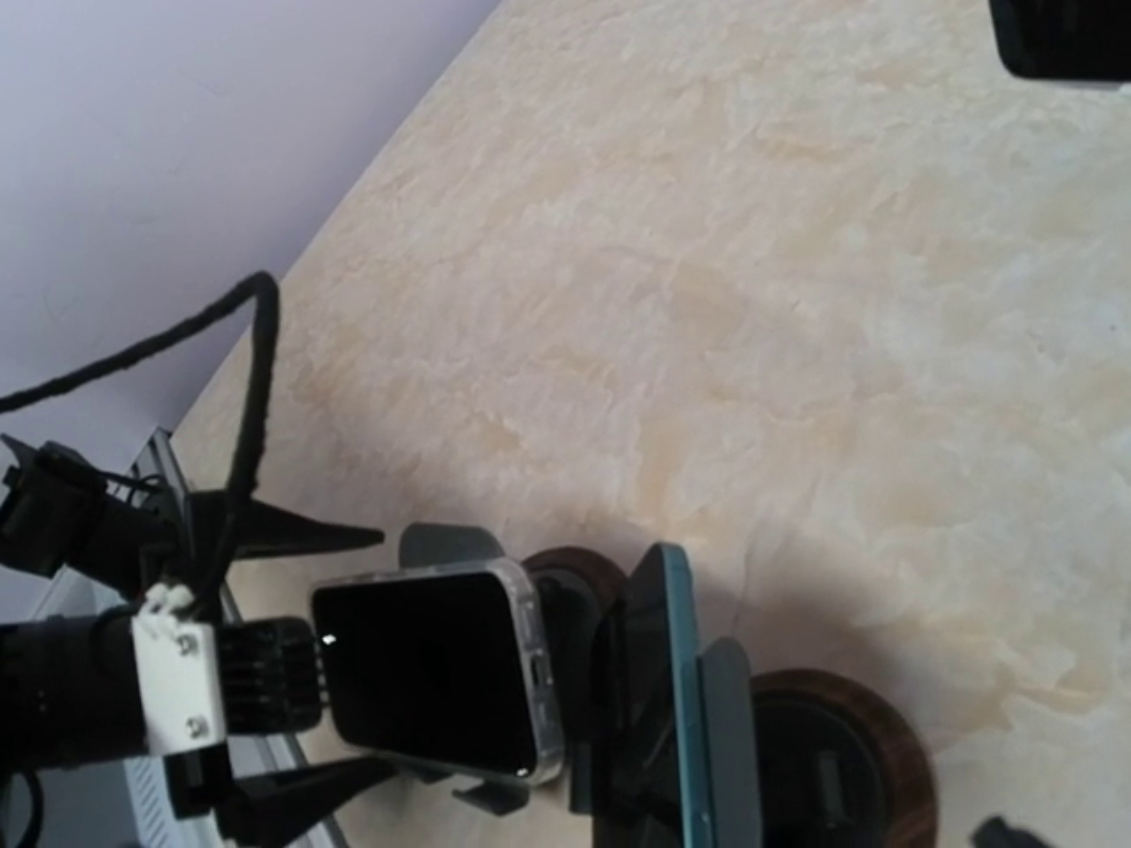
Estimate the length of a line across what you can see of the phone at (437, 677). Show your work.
Real span ≈ 7.5 cm
Opposite edges: (418, 568), (454, 771)
Span in the image = √((454 - 418)² + (771 - 568)²) = 206 px
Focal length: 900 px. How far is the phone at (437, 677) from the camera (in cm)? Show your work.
Depth = focal length · real span / span in the image = 900 · 7.5 / 206 = 32.8 cm
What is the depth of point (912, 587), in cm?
26.4
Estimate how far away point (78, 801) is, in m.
0.550
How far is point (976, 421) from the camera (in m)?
0.277
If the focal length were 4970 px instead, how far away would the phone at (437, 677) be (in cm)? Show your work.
Depth = focal length · real span / span in the image = 4970 · 7.5 / 206 = 180.9 cm
